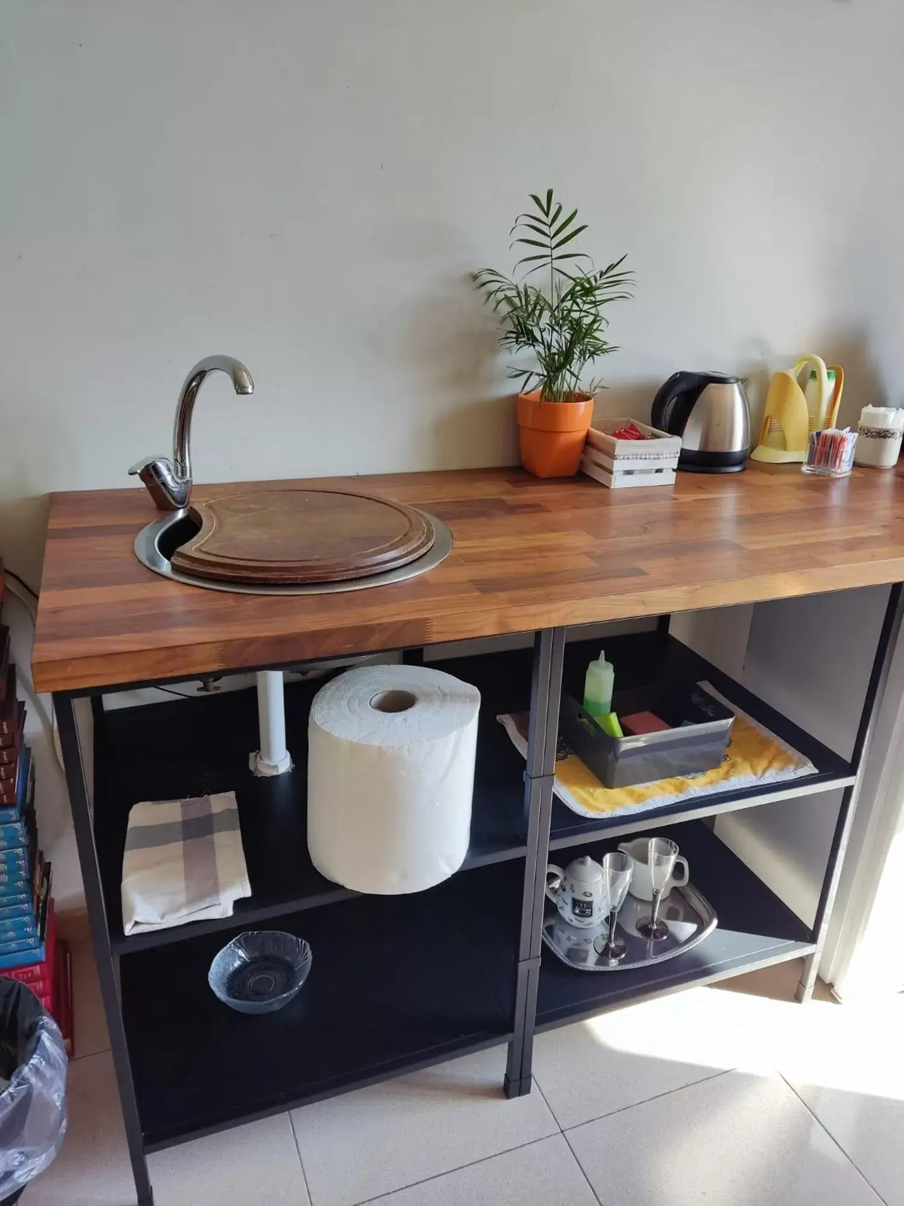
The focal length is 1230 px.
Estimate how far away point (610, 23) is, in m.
2.000
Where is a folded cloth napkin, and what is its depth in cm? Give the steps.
Location: (182, 862)
Opposite edges: (132, 932), (231, 791)
Apparent size = √((231 - 132)² + (932 - 791)²) = 172 px
Physical size ≈ 24.2 cm
Distance from the camera = focal length × physical size / apparent size = 1230 × 24.2 / 172 = 173.1 cm
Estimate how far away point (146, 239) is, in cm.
187.2
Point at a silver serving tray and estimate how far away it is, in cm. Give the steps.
Location: (640, 949)
Opposite edges: (548, 947), (717, 918)
Apparent size = √((717 - 548)² + (947 - 918)²) = 171 px
Physical size ≈ 29.9 cm
Distance from the camera = focal length × physical size / apparent size = 1230 × 29.9 / 171 = 215.1 cm
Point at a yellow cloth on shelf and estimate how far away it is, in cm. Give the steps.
Location: (729, 775)
Opposite edges: (522, 754), (811, 763)
Apparent size = √((811 - 522)² + (763 - 754)²) = 289 px
Physical size ≈ 47.5 cm
Distance from the camera = focal length × physical size / apparent size = 1230 × 47.5 / 289 = 202.2 cm
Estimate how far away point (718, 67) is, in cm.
209.4
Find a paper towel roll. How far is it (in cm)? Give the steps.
Location: (392, 776)
Opposite edges: (377, 892), (404, 666)
Apparent size = √((404 - 377)² + (892 - 666)²) = 228 px
Physical size ≈ 31.4 cm
Distance from the camera = focal length × physical size / apparent size = 1230 × 31.4 / 228 = 169.4 cm
